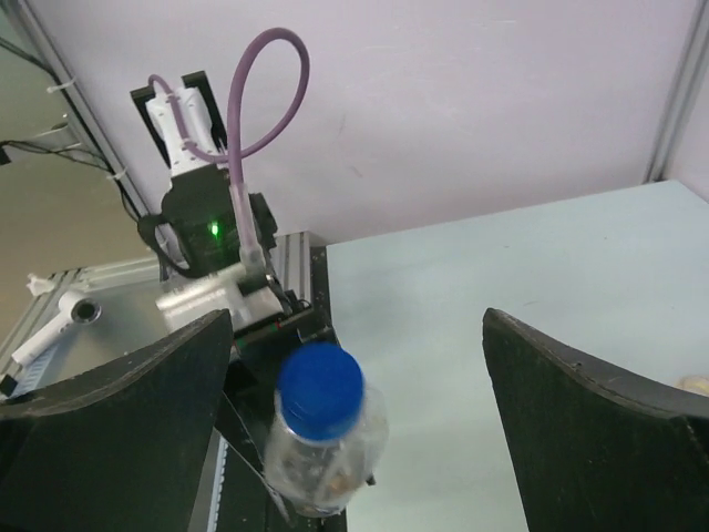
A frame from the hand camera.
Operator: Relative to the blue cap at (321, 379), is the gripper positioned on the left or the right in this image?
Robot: right
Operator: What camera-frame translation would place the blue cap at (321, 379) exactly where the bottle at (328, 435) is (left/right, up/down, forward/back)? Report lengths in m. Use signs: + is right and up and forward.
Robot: [+0.002, -0.019, -0.001]
